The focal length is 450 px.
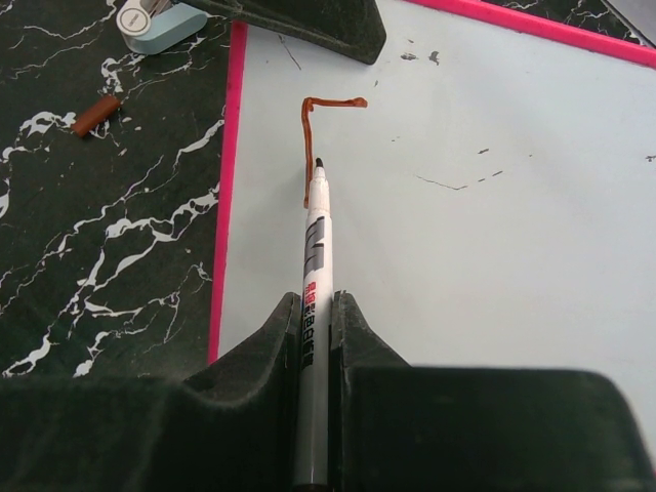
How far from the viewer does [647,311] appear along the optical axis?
0.250 meters

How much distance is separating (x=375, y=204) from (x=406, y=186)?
0.017m

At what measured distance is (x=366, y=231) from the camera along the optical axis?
22.5cm

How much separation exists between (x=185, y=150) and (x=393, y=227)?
229 millimetres

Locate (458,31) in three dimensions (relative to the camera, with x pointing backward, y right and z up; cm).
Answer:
(-16.7, 5.0, 8.2)

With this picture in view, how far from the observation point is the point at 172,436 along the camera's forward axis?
37 millimetres

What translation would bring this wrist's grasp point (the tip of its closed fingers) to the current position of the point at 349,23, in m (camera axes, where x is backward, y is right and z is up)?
(-0.007, 0.011, 0.098)

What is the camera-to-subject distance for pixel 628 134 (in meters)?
0.188

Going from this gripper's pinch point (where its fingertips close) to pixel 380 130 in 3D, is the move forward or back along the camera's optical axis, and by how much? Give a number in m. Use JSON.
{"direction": "forward", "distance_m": 0.043}

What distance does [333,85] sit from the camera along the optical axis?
0.595 ft

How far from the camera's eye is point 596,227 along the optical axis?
21.4cm

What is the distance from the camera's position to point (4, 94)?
1.186ft

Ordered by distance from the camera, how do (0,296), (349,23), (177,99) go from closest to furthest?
(349,23) < (0,296) < (177,99)

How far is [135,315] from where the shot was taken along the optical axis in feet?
1.156

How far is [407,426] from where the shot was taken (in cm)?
3.5

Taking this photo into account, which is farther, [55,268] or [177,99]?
[177,99]

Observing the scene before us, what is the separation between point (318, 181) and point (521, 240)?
11.3cm

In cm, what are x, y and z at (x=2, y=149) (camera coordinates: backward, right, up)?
(-35.5, -25.6, 7.6)

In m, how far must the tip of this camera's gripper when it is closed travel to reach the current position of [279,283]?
0.098

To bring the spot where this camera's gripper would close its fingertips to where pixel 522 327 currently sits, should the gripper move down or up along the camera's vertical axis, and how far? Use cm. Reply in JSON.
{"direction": "down", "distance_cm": 3.0}

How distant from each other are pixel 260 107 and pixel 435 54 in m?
0.073

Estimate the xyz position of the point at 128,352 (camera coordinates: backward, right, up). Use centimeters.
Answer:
(-34.8, -15.5, -8.2)

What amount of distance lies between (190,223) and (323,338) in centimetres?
27.0

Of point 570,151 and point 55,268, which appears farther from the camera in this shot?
point 55,268

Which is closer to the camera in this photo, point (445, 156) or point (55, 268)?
point (445, 156)

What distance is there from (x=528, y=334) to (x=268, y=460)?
238 mm

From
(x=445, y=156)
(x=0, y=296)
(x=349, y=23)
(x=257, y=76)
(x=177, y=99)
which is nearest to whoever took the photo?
(x=349, y=23)
